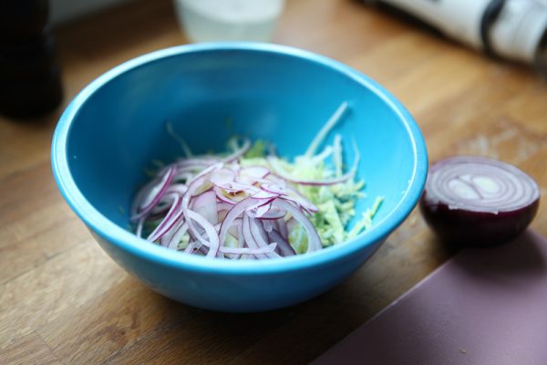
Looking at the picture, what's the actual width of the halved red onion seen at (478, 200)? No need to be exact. 73 millimeters
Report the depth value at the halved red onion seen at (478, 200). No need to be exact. 604 millimeters
